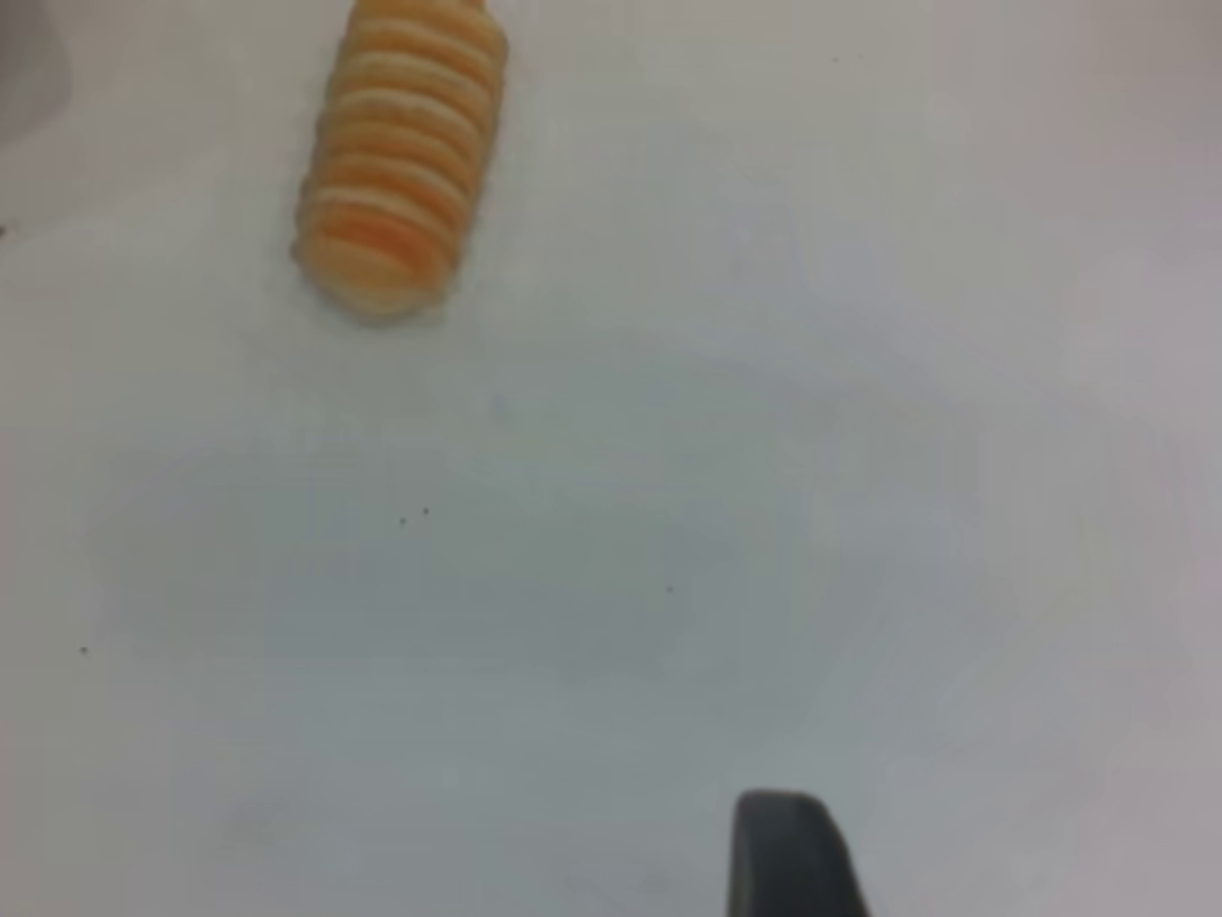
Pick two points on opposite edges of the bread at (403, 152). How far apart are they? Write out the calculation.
Physical size ≈ 6.2 cm
Edges: (319, 132), (483, 172)
Size in the image = √((483 - 319)² + (172 - 132)²) = 169 px
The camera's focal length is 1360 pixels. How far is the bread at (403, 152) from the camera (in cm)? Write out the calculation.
Distance = focal length × physical size / size in the image = 1360 × 6.2 / 169 = 49.9 cm
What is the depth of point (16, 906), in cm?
41.2
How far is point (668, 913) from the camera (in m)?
0.420
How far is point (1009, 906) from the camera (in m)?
0.426
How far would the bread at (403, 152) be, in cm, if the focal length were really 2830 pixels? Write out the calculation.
Distance = focal length × physical size / size in the image = 2830 × 6.2 / 169 = 103.8 cm
